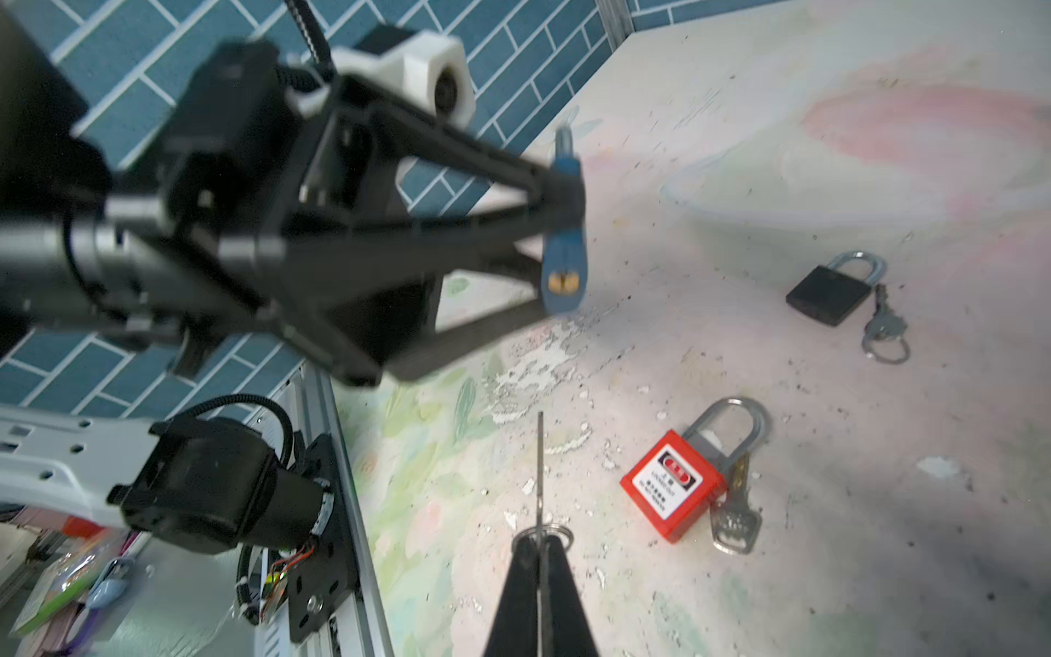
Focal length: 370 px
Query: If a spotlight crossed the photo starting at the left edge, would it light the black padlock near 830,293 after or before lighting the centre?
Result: after
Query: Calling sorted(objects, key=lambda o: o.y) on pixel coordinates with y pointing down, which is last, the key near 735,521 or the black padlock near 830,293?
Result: the key
